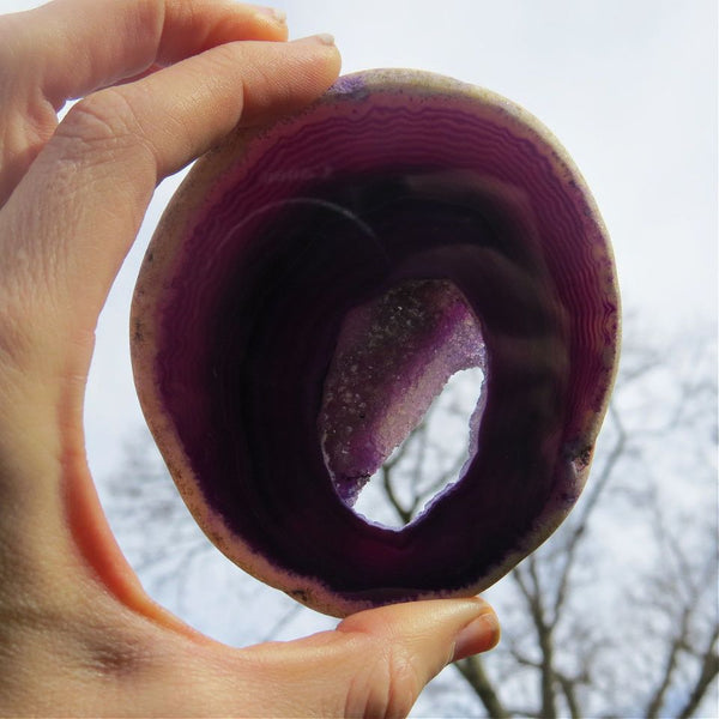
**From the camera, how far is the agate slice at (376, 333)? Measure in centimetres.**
21.3 centimetres

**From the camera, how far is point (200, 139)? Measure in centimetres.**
19.0 centimetres

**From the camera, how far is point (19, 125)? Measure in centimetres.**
22.1 centimetres

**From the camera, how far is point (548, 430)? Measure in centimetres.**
20.3 centimetres

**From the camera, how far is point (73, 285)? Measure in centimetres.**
17.3 centimetres

